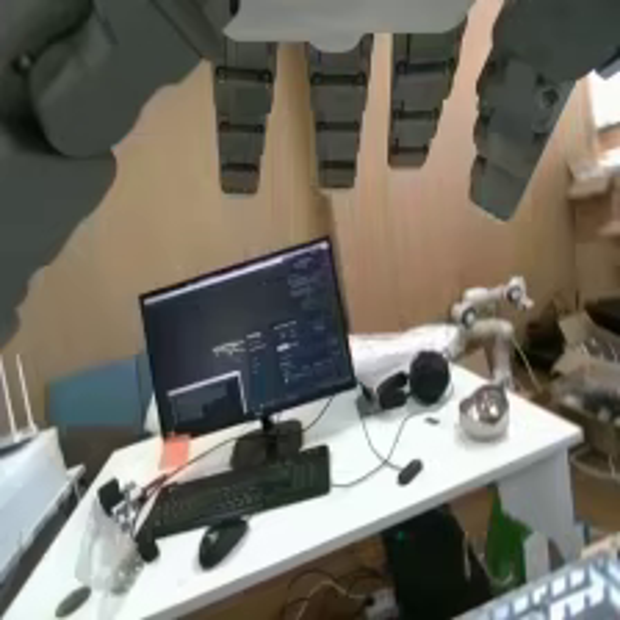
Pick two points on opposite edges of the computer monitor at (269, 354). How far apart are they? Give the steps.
True size ≈ 53.4 cm
Edges: (154, 378), (347, 339)
Size in pixels = √((347 - 154)² + (378 - 339)²) = 197 px
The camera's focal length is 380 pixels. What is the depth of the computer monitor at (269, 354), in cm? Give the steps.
Distance from the camera = focal length · true size / size in pixels = 380 · 53.4 / 197 = 103.0 cm
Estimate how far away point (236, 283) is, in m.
1.046
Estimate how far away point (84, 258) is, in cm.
254.9
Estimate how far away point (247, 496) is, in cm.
85.5
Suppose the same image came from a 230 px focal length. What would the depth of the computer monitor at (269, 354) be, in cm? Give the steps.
Distance from the camera = focal length · true size / size in pixels = 230 · 53.4 / 197 = 62.3 cm
